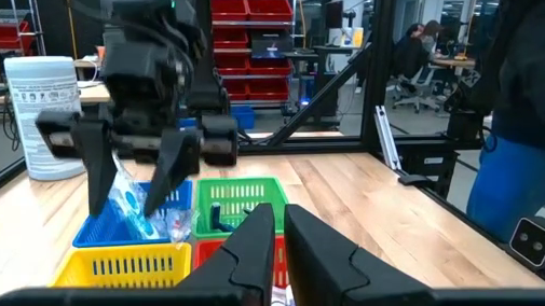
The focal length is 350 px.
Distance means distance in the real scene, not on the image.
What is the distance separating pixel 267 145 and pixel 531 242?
489 mm

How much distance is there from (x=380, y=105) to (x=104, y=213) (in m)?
0.604

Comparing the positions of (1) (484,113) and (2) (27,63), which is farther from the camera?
(1) (484,113)

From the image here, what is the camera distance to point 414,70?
3.956 m

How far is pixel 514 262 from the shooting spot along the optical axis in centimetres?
42.2

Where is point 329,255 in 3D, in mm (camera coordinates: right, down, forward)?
(12, 21, 72)

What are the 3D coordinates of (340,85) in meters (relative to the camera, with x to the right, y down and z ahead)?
(0.144, -0.144, 0.766)

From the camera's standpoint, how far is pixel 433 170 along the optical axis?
2.747 ft

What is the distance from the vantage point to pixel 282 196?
0.441m

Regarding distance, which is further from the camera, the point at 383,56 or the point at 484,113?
the point at 484,113

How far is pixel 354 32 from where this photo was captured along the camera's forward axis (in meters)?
3.555

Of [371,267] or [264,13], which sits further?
[264,13]

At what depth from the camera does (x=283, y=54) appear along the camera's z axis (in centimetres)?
355.1

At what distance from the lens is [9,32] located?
3.372 m

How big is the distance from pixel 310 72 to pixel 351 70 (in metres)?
3.009

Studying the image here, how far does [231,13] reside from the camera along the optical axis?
3.811 m

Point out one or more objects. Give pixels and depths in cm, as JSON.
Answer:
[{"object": "blue bin", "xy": [99, 232], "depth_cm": 36.5}, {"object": "container", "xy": [36, 85], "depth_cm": 54.8}]

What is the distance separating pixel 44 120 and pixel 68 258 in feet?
0.414
